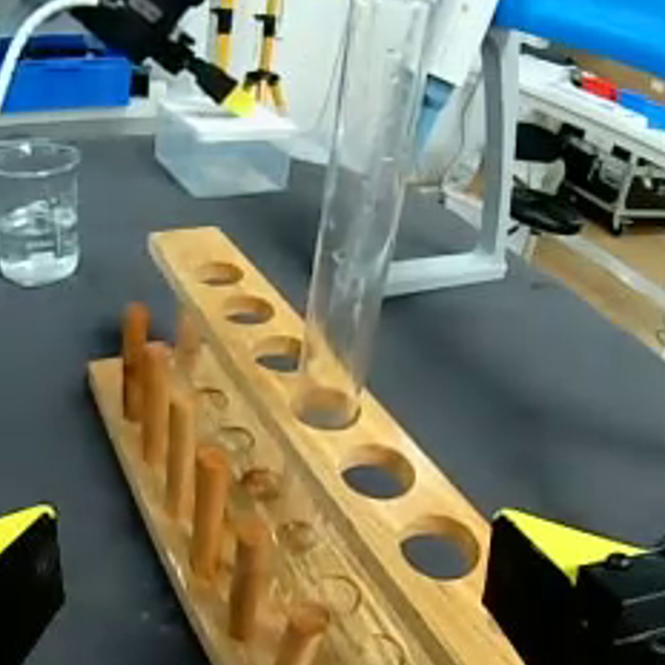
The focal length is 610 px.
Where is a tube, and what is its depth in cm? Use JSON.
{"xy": [376, 101], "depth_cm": 14.1}
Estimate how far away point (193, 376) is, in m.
0.309
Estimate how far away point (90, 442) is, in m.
0.278
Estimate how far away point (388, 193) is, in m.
0.154
